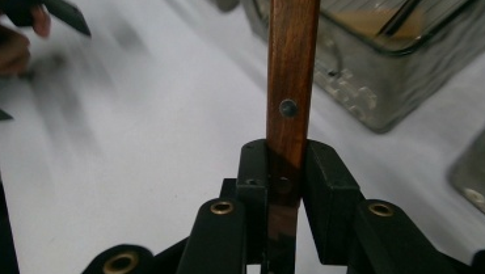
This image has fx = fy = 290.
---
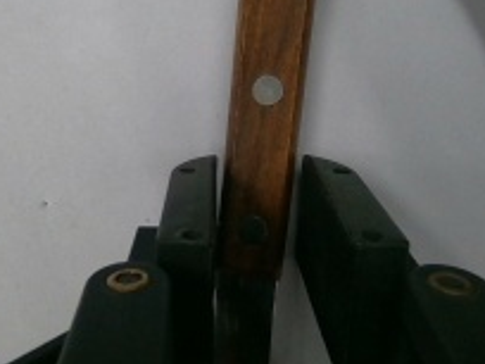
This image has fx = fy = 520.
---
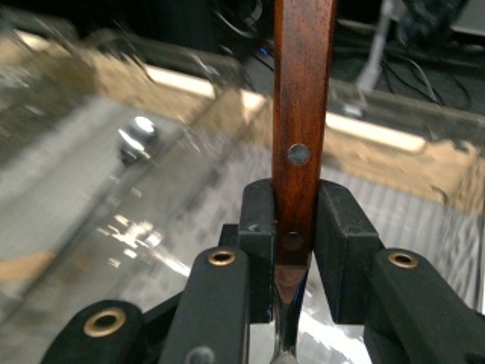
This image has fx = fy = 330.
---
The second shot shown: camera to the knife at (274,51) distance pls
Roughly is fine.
around 0.08 m

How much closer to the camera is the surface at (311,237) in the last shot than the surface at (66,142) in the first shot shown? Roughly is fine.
0.18 m

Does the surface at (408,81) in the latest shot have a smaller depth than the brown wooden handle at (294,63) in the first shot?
nope

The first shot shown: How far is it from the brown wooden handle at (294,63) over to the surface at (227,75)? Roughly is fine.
around 0.17 m

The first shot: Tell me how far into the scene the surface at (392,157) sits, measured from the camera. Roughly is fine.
around 0.17 m

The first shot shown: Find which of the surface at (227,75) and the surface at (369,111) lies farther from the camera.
the surface at (227,75)

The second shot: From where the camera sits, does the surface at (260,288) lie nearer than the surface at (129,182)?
yep

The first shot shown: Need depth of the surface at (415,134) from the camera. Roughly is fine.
around 0.17 m

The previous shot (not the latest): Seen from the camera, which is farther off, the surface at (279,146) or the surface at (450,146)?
the surface at (450,146)

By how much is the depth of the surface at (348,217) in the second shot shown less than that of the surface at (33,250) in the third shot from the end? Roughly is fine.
0.15 m

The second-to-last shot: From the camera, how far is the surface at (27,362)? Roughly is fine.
around 0.06 m

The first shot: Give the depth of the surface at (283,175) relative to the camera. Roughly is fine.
around 0.09 m

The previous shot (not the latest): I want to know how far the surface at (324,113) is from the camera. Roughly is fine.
around 0.11 m

